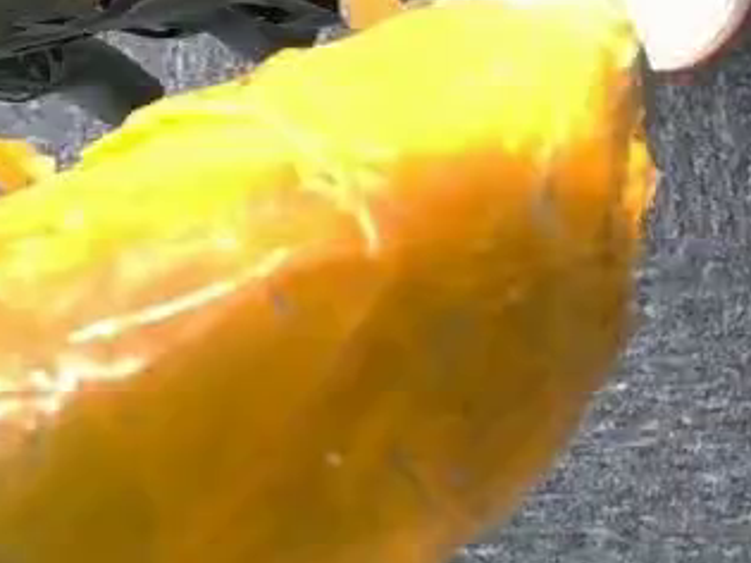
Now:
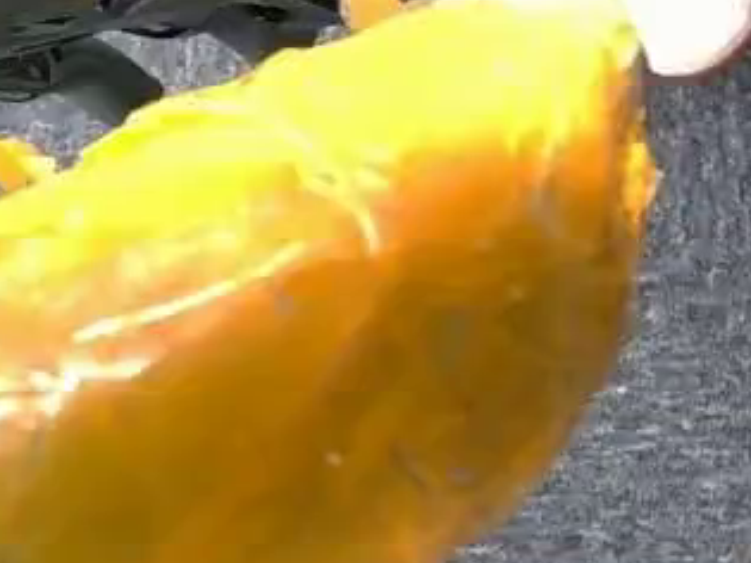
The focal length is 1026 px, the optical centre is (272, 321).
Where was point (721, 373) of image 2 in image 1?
[719, 366]
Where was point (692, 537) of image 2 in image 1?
[696, 532]
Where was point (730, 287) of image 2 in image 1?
[726, 280]
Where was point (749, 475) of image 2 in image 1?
out of view
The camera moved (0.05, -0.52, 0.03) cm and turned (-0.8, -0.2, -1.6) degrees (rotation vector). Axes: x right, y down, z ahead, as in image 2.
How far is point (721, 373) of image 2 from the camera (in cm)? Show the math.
Same point in image 1: (719, 366)
Lens distortion: small
With the camera's turn undone = (719, 366) rotated by (0.8, 0.2, 1.6) degrees = (722, 364)
Parallax in y = 364 - 373 = -9 px, too small to triangulate
Depth ≈ 63.6 cm
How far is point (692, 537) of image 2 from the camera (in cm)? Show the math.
Same point in image 1: (696, 532)
Lens distortion: small
With the camera's turn undone = (696, 532) rotated by (0.8, 0.2, 1.6) degrees = (693, 529)
Parallax in y = 529 - 537 = -8 px, too small to triangulate
Depth ≈ 62.5 cm
